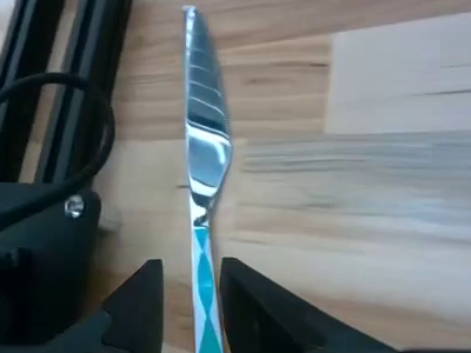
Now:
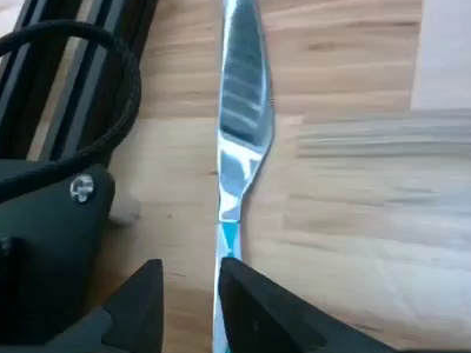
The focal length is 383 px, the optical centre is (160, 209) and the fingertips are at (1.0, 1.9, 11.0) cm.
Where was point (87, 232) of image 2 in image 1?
[82, 241]
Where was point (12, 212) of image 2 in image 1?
[18, 228]
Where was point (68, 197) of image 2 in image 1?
[64, 214]
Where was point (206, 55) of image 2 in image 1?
[168, 86]
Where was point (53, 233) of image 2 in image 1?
[53, 243]
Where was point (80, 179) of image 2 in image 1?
[72, 199]
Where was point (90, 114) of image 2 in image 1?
[74, 141]
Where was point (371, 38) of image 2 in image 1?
[293, 75]
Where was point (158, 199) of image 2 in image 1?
[136, 208]
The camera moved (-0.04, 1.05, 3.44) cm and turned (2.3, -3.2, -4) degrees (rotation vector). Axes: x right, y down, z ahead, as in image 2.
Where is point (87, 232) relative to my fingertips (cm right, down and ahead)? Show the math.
Same point in image 1: (82, 241)
Lens distortion: small
Corrected for the turn = (82, 241) rotated by (-2.3, 3.2, 4) degrees = (101, 251)
Parallax in y = 251 - 232 = 19 px
Pixels from centre = 251 - 209 = 42 px
Depth = (focal length * move down - pixels from centre * move ahead) / parallax = (383 * 1.05 - 42 * 3.44) / 19 = (402.15 - 144.48) / 19 = 257.67 / 19 = 13.6 cm
Right of the camera = (x - centre x) * depth / focal length = (87 - 160) * 13.6 / 383 = -2.6 cm
Down from the camera = (y - centre y) * depth / focal length = (232 - 209) * 13.6 / 383 = 0.8 cm
Offset = (right, down, depth) - fingertips = (-2.6, 0.8, 13.6) - (1.0, 1.9, 11.0) = (-3.6, -1.1, 2.6) cm
If I closed now, would that point be between the fingertips? no
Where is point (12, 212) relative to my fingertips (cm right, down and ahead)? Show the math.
Same point in image 1: (18, 228)
Lens distortion: small
Corrected for the turn = (18, 228) rotated by (-2.3, 3.2, 4) degrees = (40, 234)
Parallax in x = 40 - 12 = 28 px
Pixels from centre = 40 - 160 = -120 px
Depth = (focal length * move right - pixels from centre * move ahead) / parallax = (383 * (-0.04) - (-120) * 3.44) / 28 = (-15.32 - (-412.8)) / 28 = 397.48 / 28 = 14.2 cm
Right of the camera = (x - centre x) * depth / focal length = (12 - 160) * 14.2 / 383 = -5.5 cm
Down from the camera = (y - centre y) * depth / focal length = (212 - 209) * 14.2 / 383 = 0.1 cm
Offset = (right, down, depth) - fingertips = (-5.5, 0.1, 14.2) - (1.0, 1.9, 11.0) = (-6.5, -1.8, 3.2) cm
If I closed now, would that point be between the fingertips? no
